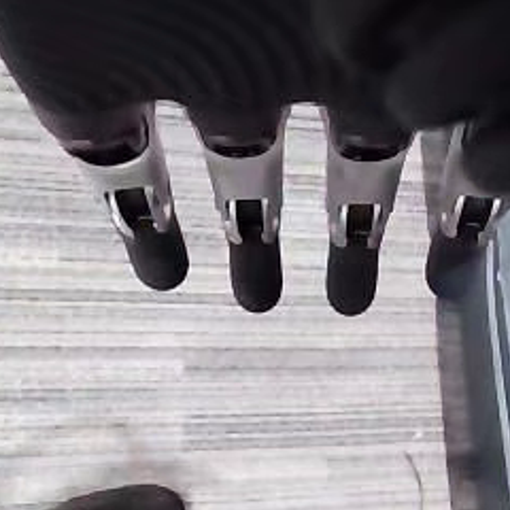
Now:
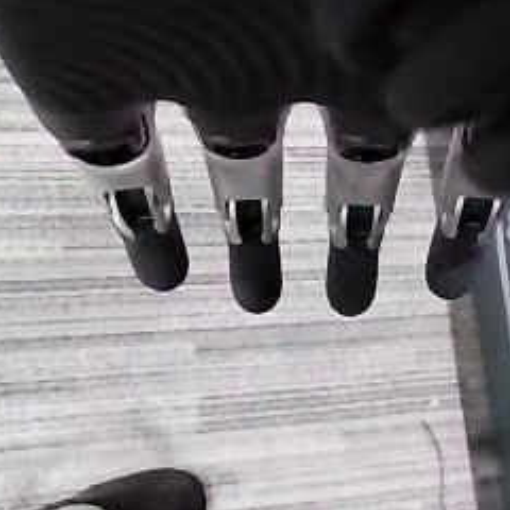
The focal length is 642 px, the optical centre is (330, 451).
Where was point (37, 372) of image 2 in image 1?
[24, 381]
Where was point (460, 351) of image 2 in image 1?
[445, 386]
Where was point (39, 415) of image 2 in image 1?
[23, 424]
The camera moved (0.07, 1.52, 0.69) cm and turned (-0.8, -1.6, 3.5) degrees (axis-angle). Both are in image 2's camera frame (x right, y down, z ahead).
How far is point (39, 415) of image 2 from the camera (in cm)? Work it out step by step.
Match in image 1: (23, 424)
Lens distortion: small
Without the rotation = (23, 424) rotated by (0.8, 1.6, -3.5) degrees = (43, 433)
Disparity in y = 433 − 415 = 18 px
Pixels from centre = 433 − 451 = -18 px
Depth = (focal length × move down − pixels from centre × move ahead) / disparity = (642 × 1.52 − (-18) × 0.69) / 18 = (975.84 − (-12.42)) / 18 = 988.26 / 18 = 54.9 cm
